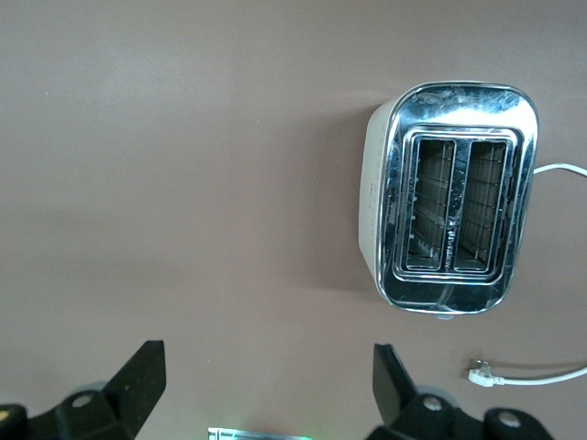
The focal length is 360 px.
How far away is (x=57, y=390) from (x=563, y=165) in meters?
0.946

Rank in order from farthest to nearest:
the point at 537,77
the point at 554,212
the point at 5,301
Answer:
the point at 5,301 > the point at 554,212 > the point at 537,77

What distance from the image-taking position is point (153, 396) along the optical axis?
0.454 feet

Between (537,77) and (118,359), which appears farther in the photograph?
(118,359)

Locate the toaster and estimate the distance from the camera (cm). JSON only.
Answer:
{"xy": [449, 211], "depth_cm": 37.6}

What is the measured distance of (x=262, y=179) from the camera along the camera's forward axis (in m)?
0.557

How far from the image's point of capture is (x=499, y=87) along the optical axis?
1.134 feet

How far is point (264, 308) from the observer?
60.2 centimetres

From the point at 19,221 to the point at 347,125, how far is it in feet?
1.829

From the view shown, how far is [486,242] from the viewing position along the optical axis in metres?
0.387

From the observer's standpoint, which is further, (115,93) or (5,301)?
(5,301)

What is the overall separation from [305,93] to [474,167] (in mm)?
259

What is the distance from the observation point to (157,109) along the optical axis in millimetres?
541

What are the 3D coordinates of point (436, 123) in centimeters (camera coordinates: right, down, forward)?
(14.0, -9.8, 35.3)

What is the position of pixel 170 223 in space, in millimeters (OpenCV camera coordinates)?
(-205, 3, 577)

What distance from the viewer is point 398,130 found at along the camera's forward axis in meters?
0.358

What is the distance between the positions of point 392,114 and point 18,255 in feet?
2.091

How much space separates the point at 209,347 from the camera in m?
0.622
